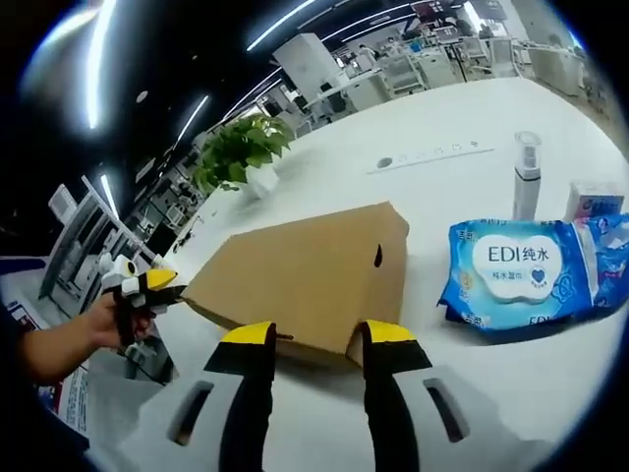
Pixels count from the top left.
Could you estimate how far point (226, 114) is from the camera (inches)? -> 200.8 in or so.
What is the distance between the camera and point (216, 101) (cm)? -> It's 472.5 cm away.
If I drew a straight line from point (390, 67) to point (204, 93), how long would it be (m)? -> Around 4.383 m, point to point.
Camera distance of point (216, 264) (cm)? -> That's 28.2 cm.
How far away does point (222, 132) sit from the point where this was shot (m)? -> The camera is 0.554 m from point (222, 132).
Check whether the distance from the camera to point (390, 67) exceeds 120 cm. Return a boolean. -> True
